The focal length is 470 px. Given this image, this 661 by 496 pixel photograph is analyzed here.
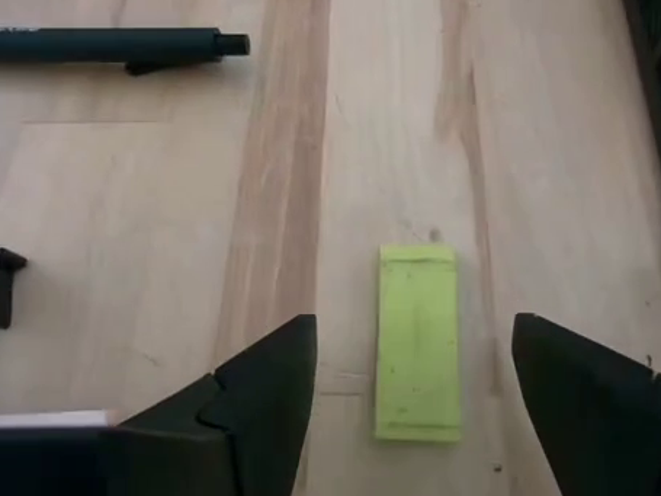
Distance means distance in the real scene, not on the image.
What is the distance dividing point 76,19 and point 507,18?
147 mm

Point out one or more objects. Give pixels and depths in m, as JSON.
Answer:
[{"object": "dark pen", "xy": [77, 45], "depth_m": 0.152}]

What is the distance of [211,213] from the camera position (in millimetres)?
137

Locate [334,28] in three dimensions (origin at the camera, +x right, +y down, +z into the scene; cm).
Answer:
(0.2, -7.4, 15.9)

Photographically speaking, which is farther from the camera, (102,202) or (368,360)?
(102,202)

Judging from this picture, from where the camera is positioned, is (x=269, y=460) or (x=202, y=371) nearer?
(x=269, y=460)

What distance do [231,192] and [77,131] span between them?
54mm

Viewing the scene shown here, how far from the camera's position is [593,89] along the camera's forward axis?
143 millimetres

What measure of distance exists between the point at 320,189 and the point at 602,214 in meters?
0.081

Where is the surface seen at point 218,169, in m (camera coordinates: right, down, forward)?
(-0.033, -0.023, 0.142)

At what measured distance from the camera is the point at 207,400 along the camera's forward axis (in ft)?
0.224

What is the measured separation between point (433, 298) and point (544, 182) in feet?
0.160

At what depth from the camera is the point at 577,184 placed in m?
0.132

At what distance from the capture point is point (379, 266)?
0.127 metres

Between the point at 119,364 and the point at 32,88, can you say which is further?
the point at 32,88

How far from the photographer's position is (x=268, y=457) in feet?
0.238

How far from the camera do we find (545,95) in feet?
0.472

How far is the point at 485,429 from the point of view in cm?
11.1
